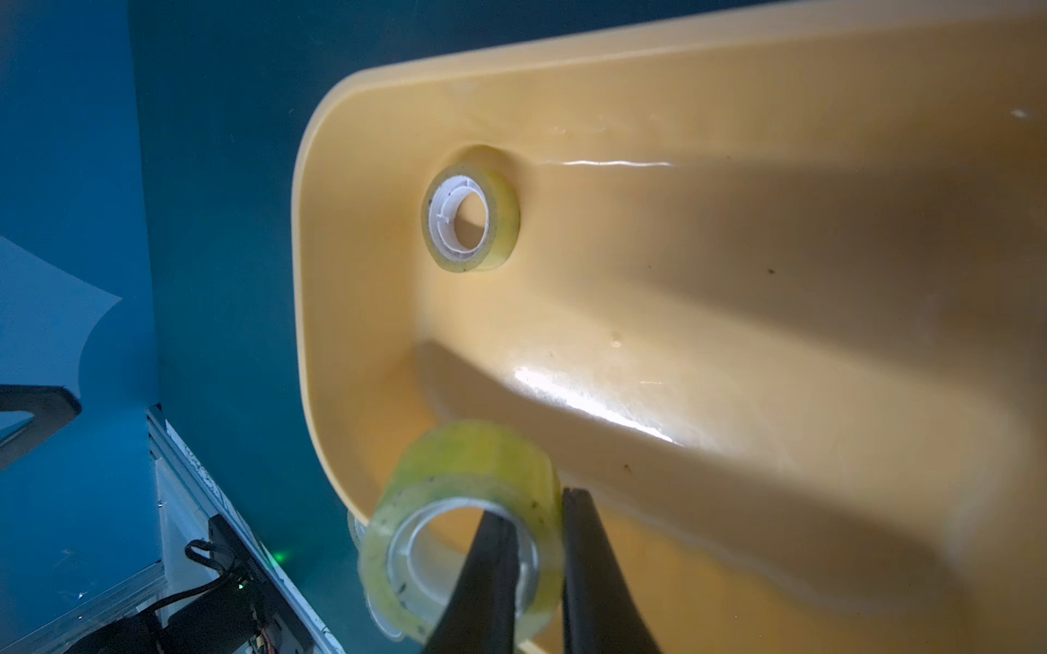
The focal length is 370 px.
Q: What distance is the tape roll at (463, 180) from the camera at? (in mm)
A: That's 152mm.
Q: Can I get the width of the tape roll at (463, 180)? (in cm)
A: Something like 4.4cm.
